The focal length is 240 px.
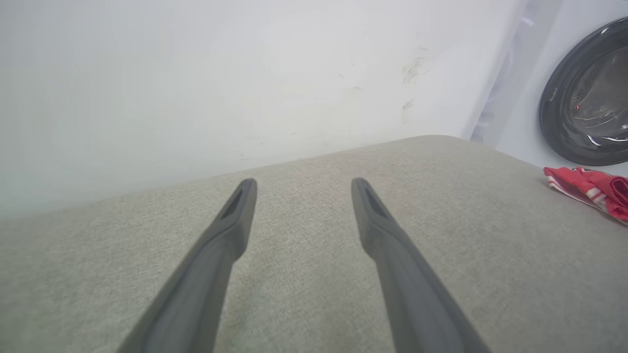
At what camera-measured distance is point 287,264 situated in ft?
0.58

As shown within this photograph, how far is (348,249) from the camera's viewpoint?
0.19m

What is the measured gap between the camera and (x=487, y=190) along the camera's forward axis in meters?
0.30

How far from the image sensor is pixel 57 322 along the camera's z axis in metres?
0.12

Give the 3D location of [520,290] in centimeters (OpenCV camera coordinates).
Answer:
(15.3, 9.0, 16.8)

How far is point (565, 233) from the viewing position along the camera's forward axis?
9.29 inches

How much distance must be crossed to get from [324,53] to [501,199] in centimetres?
38.1

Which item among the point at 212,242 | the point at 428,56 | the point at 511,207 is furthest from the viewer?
the point at 428,56

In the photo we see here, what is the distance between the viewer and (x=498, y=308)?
155mm

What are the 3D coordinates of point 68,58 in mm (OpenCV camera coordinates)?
(-299, -135, 278)

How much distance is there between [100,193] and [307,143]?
0.38 metres

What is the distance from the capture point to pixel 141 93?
0.34 metres

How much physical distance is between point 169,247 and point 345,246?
5.38 inches

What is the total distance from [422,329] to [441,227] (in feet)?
0.64

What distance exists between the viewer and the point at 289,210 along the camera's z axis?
0.23m

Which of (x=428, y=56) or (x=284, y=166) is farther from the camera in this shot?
(x=428, y=56)

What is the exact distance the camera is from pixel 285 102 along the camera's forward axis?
1.536 feet

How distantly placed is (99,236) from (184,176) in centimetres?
23.7

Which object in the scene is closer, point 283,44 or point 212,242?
point 212,242

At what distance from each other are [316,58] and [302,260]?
0.40 metres

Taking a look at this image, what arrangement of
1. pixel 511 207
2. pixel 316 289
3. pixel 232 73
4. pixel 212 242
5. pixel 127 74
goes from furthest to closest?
pixel 232 73
pixel 127 74
pixel 511 207
pixel 316 289
pixel 212 242

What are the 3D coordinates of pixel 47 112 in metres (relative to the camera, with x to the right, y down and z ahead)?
(-0.336, -0.071, 0.287)

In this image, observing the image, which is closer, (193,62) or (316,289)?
(316,289)
